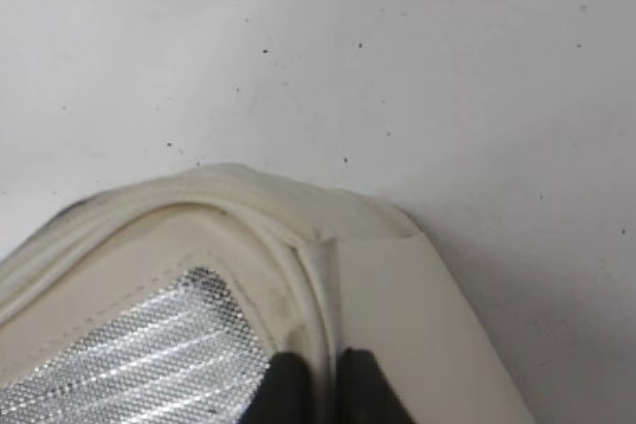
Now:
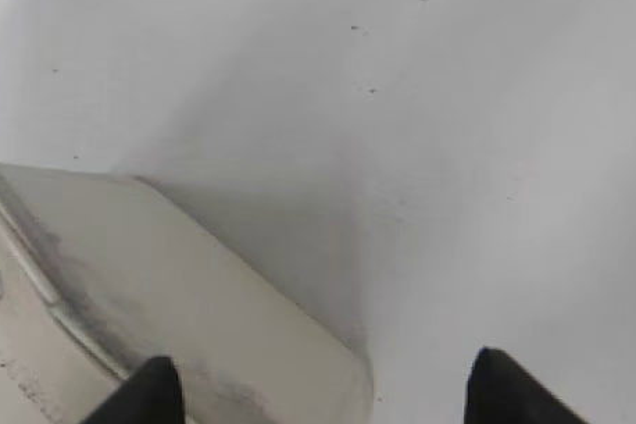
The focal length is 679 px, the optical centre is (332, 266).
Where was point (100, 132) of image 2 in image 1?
[373, 143]
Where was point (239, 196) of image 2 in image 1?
[522, 288]
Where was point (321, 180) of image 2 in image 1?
out of view
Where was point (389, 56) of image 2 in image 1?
out of view
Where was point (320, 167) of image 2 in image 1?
out of view
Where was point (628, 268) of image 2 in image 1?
out of view
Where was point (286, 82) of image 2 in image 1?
out of view
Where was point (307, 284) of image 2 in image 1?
out of view
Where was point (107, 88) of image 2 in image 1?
[403, 92]
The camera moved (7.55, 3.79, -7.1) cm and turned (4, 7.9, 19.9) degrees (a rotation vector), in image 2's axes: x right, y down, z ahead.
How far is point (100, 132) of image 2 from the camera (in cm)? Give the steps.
Same point in image 1: (373, 143)
Lens distortion: small
Without the rotation = (373, 143) rotated by (-4, -7.9, -19.9) degrees = (245, 200)
Shift in x = 245 − 100 = 145 px
Pixels from centre = 245 − 332 = -87 px
Depth = (focal length × move right − pixels from centre × move ahead) / shift = (679 × 7.55 − (-87) × (-7.1)) / 145 = (5126.45 − 617.7) / 145 = 4508.75 / 145 = 31.1 cm
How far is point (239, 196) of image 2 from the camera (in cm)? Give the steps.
Same point in image 1: (522, 288)
Lens distortion: small
Without the rotation = (522, 288) rotated by (-4, -7.9, -19.9) degrees = (430, 285)
Shift in x = 430 − 239 = 191 px
Pixels from centre = 430 − 332 = 98 px
Depth = (focal length × move right − pixels from centre × move ahead) / shift = (679 × 7.55 − 98 × (-7.1)) / 191 = (5126.45 − (-695.8)) / 191 = 5822.25 / 191 = 30.5 cm
